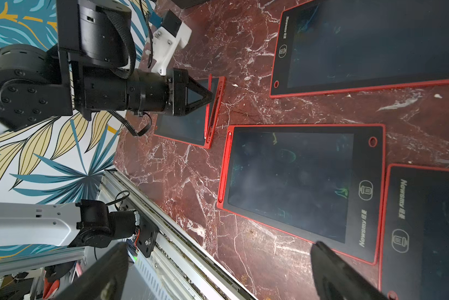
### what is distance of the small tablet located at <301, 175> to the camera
10in.

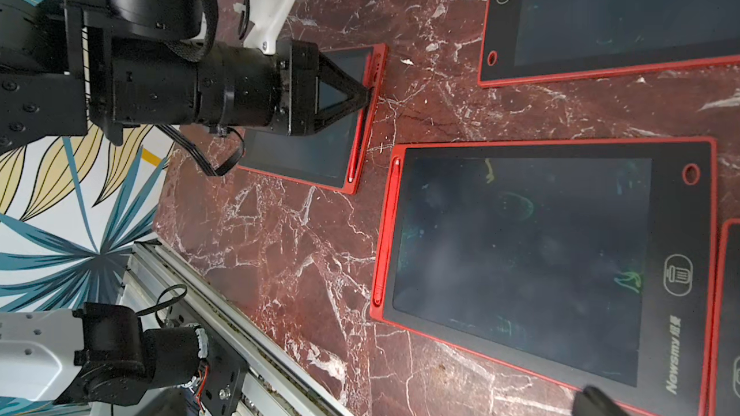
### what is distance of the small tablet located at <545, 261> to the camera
10in.

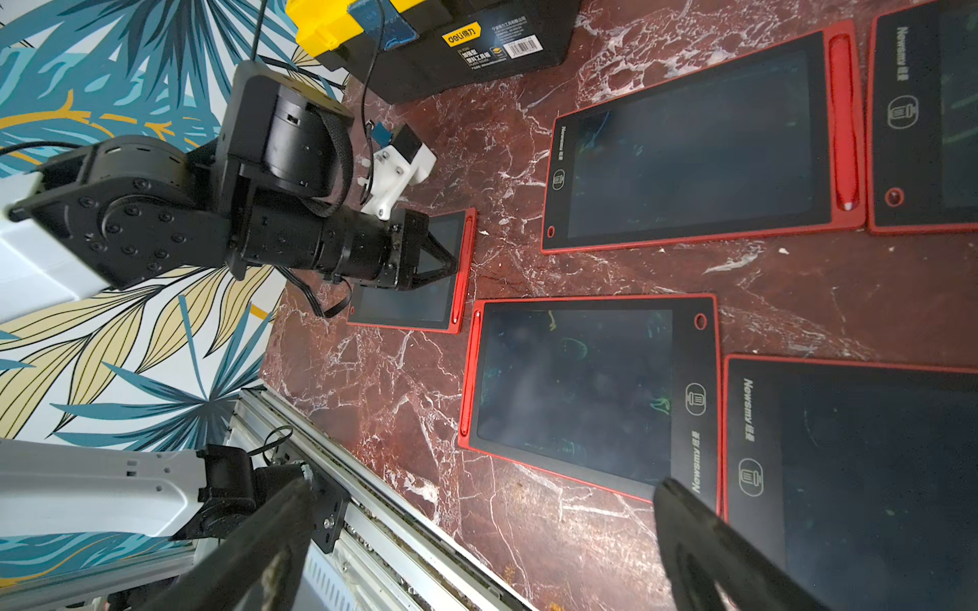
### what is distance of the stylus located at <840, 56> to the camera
9in.

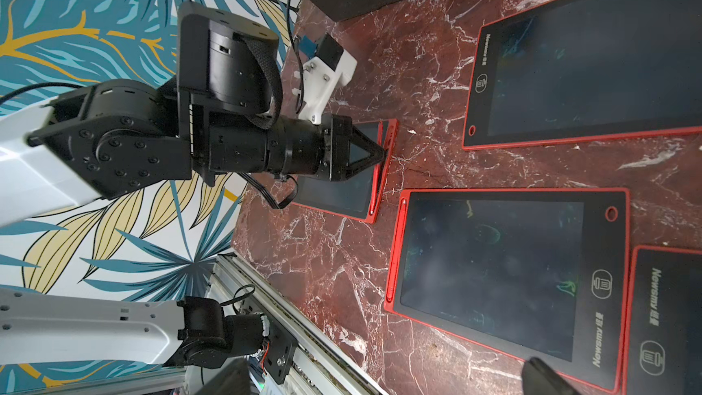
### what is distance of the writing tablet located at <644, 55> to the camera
9in.

